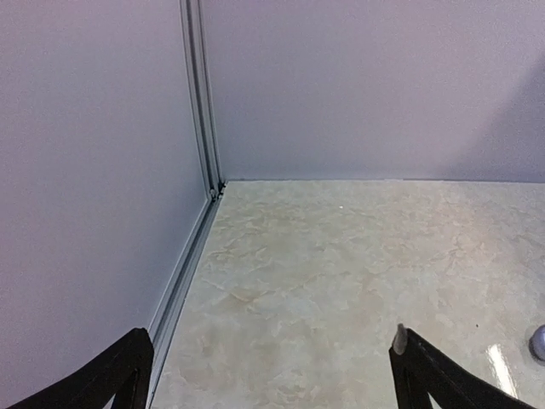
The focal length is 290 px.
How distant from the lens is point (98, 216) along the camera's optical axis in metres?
0.252

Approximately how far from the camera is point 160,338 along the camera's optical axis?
0.298m

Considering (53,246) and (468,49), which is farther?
(468,49)

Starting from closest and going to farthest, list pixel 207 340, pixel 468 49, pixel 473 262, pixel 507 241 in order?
1. pixel 207 340
2. pixel 473 262
3. pixel 507 241
4. pixel 468 49

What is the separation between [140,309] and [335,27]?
527mm

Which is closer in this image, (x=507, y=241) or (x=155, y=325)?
(x=155, y=325)

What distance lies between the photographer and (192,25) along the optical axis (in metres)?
0.437

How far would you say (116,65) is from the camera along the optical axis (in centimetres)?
26.7

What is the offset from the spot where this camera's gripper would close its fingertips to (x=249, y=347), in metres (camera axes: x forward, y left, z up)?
(0.185, 0.021, -0.101)

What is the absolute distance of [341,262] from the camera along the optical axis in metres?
0.377

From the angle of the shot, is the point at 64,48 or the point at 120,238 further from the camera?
the point at 120,238

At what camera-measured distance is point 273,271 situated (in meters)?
0.371

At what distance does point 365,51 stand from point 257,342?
48.4 centimetres

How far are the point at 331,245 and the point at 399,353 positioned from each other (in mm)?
318

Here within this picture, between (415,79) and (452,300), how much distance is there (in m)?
0.391

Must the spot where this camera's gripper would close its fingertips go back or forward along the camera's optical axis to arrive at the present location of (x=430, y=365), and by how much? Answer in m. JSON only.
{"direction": "back", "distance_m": 0.023}

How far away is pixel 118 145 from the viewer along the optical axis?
0.288 meters

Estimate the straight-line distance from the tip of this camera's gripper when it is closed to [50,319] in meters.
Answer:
0.198

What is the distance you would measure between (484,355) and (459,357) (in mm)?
33

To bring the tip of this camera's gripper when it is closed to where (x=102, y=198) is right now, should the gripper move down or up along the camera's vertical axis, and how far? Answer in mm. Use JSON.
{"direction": "up", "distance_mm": 55}

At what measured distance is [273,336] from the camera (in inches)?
11.30

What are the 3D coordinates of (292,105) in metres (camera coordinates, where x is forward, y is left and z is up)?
(0.521, -0.042, 0.177)

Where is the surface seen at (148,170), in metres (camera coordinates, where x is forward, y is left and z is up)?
(0.359, 0.160, 0.039)

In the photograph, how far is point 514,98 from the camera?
17.46 inches

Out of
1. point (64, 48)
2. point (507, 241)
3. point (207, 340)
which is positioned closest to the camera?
point (64, 48)

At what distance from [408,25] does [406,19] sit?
13 millimetres

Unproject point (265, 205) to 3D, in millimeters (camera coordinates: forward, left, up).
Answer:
(502, 8, -10)
